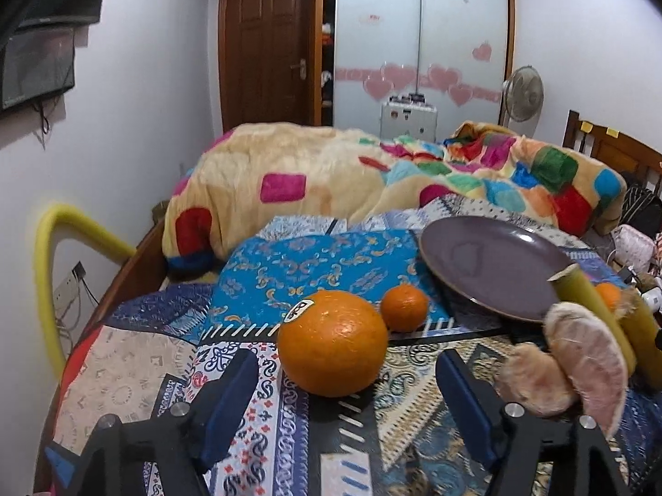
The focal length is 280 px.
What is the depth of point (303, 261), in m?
0.280
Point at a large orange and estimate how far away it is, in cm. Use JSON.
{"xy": [332, 338], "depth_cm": 14.3}
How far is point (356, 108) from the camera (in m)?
1.759
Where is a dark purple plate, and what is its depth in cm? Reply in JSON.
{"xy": [497, 263], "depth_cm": 27.5}
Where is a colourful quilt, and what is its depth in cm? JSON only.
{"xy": [261, 173], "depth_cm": 54.6}
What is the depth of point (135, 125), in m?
1.009
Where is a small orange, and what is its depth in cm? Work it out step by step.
Position in the image: (403, 307)
Edges: (394, 330), (413, 286)
Size in the image = √((413 − 394)² + (330 − 286)²) = 48 px
True size ≈ 3.6 cm
Distance = focal length × true size ÷ size in the image = 280 × 3.6 ÷ 48 = 21.0 cm
